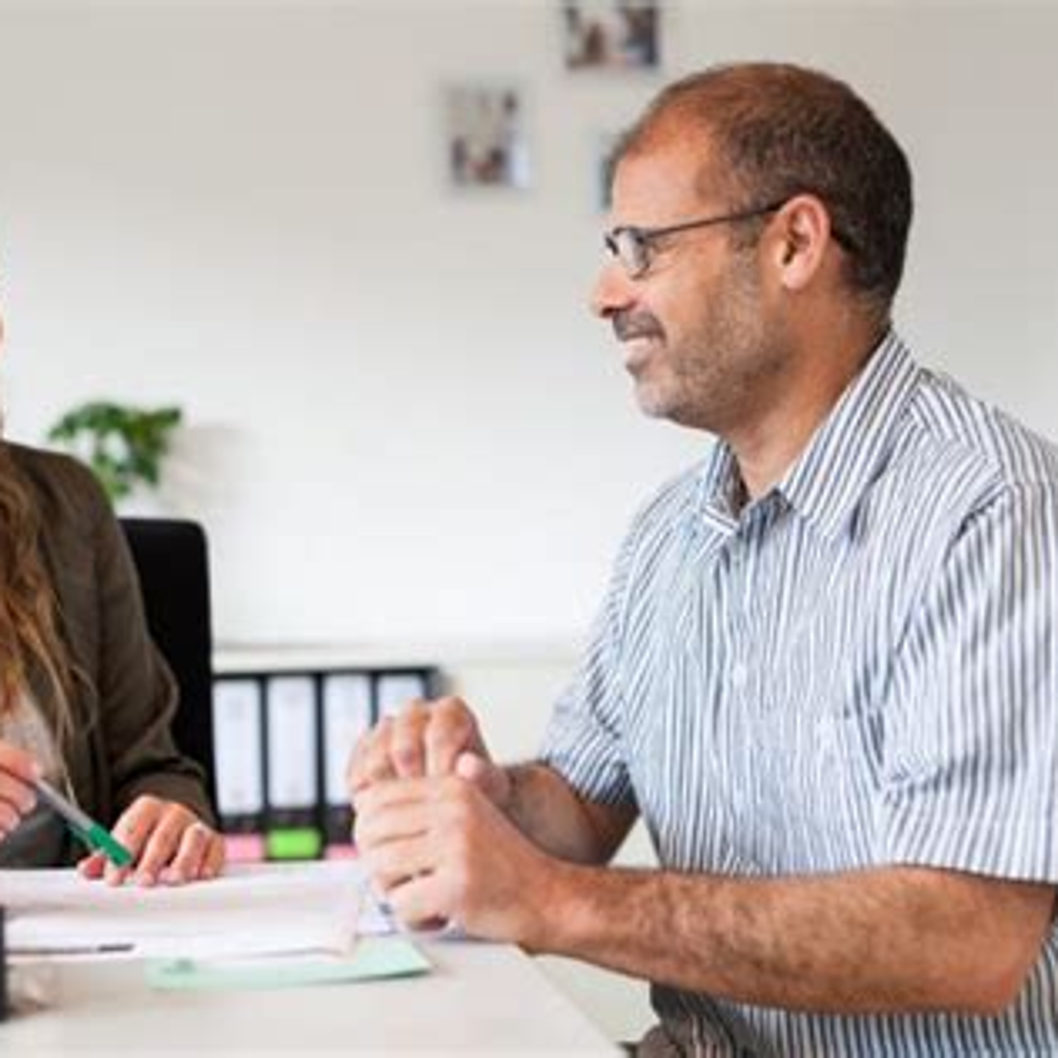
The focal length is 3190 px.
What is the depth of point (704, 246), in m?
1.88
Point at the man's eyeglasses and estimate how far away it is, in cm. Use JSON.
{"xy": [651, 239], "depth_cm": 189.2}
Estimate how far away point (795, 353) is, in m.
1.87
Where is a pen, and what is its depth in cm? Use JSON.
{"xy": [41, 788], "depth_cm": 174.9}
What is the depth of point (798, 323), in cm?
186.5
